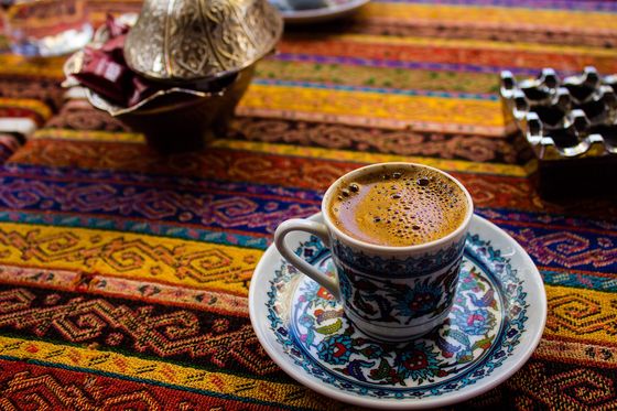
<question>Which of these two is further from the camera: the engraved metal pot located at (173,105), the white ceramic saucer located at (417,364)?</question>
<answer>The engraved metal pot</answer>
<question>Judging by the image, how wide do you think the ceramic cup is, in cm?</question>
<answer>7.2 cm</answer>
<question>Compared to 20 cm, is the white ceramic saucer located at (417,364) wider? Yes or no?</question>
<answer>No</answer>
<question>What's the distance from my viewpoint to the ceramic cup, in cm?</question>
<answer>36.0 cm</answer>
